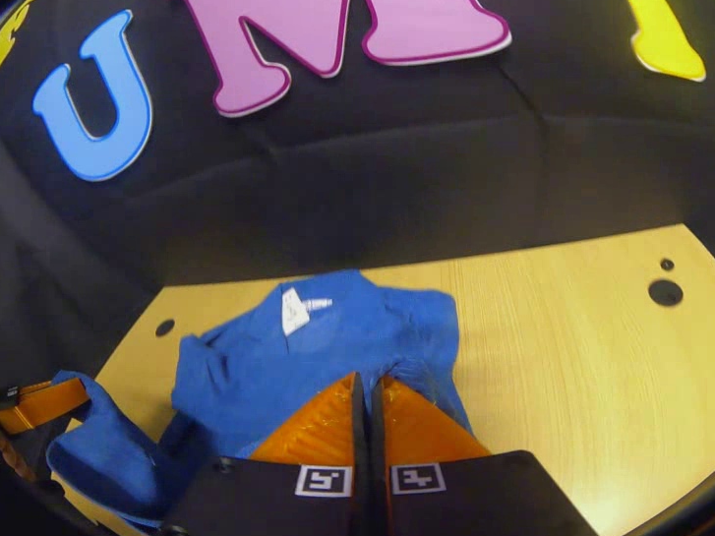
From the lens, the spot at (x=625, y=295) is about 29.4 cm away.
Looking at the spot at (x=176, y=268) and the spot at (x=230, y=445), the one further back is the spot at (x=176, y=268).
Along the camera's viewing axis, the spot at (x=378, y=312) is 44.0 cm out.
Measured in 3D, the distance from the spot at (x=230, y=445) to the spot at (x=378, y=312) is 28.4 cm.
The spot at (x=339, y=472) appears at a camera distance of 6.8 cm.
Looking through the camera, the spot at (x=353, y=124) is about 34.3 cm away.
